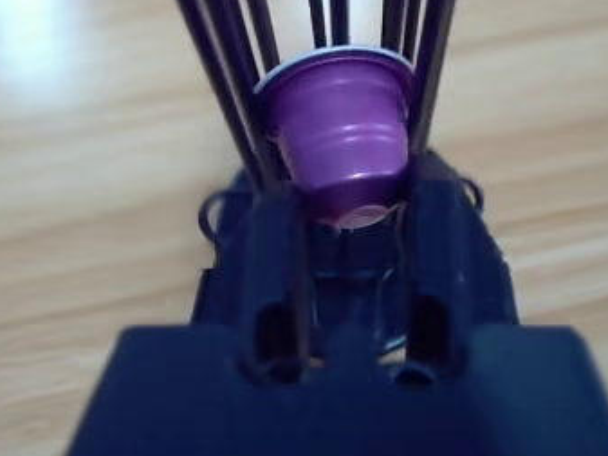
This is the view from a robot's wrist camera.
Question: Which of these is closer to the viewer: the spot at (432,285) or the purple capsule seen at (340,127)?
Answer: spot at (432,285)

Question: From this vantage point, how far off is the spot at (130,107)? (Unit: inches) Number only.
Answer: 10.6

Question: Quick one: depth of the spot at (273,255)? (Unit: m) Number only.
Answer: 0.081

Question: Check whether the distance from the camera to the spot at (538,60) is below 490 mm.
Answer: Yep

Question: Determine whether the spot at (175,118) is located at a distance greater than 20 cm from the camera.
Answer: Yep

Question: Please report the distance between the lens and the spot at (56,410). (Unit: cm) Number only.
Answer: 22.3

